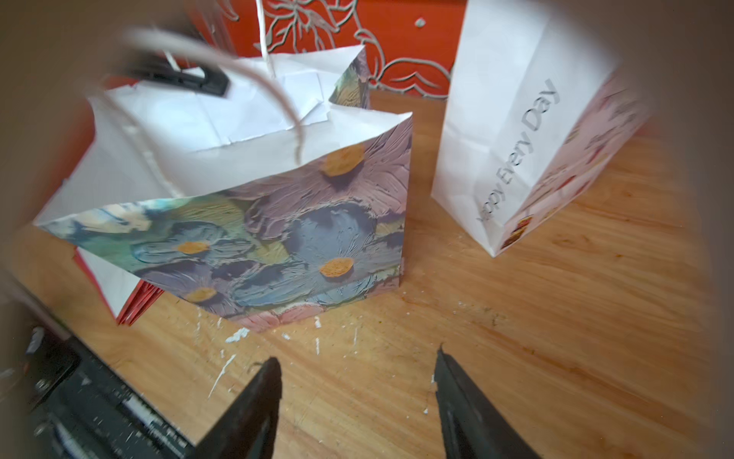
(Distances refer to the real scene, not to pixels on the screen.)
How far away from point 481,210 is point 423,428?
260 mm

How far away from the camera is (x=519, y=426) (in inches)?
10.76

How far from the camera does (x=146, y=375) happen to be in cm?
34.1

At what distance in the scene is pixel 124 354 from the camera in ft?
1.179

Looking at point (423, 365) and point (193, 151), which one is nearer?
point (193, 151)

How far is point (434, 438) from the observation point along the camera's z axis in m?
0.275

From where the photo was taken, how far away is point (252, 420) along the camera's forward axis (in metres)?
0.072

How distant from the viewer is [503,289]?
354mm

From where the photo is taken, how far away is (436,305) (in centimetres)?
35.2

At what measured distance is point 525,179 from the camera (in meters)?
0.279

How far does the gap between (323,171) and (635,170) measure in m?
0.577

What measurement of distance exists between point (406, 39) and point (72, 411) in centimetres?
82.2

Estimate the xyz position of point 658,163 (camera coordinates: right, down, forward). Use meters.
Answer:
(0.520, -0.098, 0.445)

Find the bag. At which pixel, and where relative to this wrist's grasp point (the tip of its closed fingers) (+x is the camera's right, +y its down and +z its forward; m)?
(278, 238), offset (-0.063, -0.041, 0.102)

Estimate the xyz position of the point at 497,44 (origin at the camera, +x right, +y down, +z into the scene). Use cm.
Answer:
(13.6, -16.5, 25.2)

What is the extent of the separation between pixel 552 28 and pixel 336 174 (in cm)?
21.6

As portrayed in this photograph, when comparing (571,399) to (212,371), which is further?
(212,371)

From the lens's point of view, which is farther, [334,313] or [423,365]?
[334,313]
